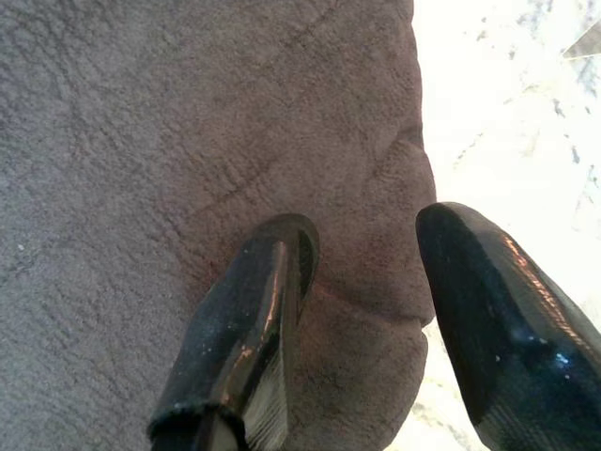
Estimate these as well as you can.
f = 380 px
[INFO] the spot at x=392, y=182 range from camera: 4.6 inches
[INFO] the spot at x=13, y=240 camera depth: 3.2 inches
[INFO] camera-to-spot at x=371, y=79 distance: 4.2 inches
[INFO] more remote of the spot at x=430, y=186 and the spot at x=63, y=78: the spot at x=430, y=186
